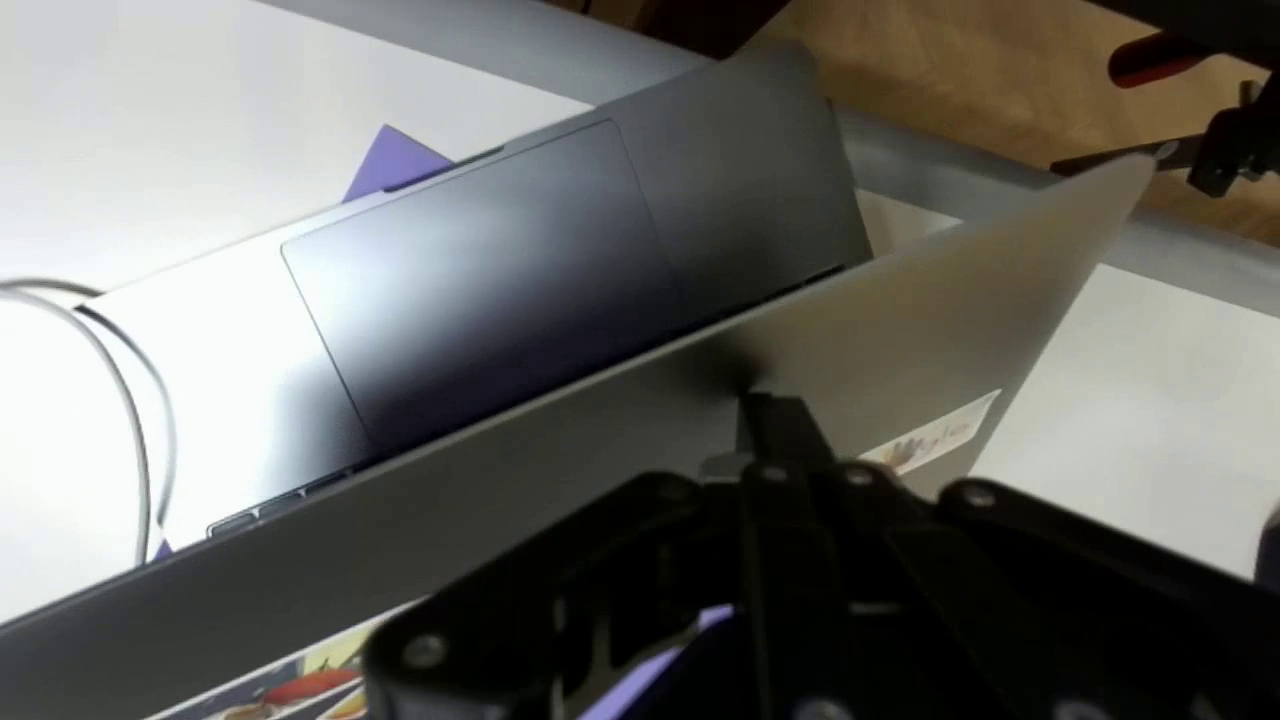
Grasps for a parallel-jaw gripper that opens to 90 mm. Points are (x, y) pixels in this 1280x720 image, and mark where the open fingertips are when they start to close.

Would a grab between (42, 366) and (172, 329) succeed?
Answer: Yes

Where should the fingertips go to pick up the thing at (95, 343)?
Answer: [[99, 400], [172, 372]]

